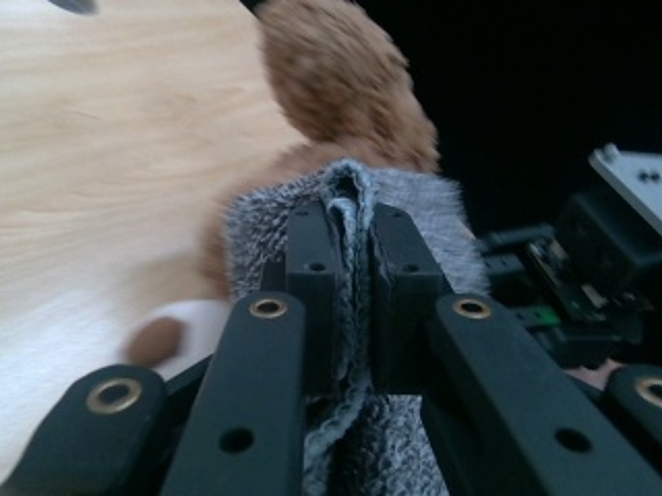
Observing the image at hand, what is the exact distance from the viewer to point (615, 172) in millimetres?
189

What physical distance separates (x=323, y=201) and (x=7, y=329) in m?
0.17

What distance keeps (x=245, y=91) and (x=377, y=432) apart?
0.40 metres

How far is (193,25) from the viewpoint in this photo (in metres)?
0.46

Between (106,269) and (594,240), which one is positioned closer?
(594,240)

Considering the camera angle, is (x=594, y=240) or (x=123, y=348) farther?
(x=123, y=348)

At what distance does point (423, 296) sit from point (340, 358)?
0.03m

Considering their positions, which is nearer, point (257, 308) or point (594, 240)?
point (257, 308)

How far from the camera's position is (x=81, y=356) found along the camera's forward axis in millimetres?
208

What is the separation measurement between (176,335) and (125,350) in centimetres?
2.9

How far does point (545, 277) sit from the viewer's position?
0.21m

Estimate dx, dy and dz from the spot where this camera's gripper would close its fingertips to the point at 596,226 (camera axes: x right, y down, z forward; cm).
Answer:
(11.0, -0.5, 8.4)

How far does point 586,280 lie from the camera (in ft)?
0.67

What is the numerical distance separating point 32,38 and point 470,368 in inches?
15.05

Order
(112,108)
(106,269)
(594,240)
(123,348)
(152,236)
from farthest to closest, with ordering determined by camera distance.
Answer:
(112,108)
(152,236)
(106,269)
(123,348)
(594,240)

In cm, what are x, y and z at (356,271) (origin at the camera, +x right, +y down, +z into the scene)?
(0.6, 0.5, 9.9)

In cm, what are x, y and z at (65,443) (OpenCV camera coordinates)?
(-3.2, 2.3, 5.2)

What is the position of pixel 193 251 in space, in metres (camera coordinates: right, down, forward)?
(-0.088, 0.002, 0.285)

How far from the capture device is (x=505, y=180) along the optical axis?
0.69m

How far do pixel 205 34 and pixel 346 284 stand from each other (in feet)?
1.50

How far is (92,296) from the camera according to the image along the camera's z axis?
0.749 ft

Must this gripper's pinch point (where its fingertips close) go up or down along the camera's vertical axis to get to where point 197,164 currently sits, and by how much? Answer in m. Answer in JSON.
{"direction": "up", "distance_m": 0.059}

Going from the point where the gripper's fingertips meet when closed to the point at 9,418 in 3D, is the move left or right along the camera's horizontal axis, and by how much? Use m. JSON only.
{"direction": "left", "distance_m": 0.132}

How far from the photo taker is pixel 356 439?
0.10 m

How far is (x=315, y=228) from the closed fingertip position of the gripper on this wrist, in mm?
10

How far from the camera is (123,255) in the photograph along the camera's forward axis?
0.830 feet

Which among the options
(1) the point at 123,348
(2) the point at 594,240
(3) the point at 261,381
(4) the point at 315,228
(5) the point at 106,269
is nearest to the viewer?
(3) the point at 261,381
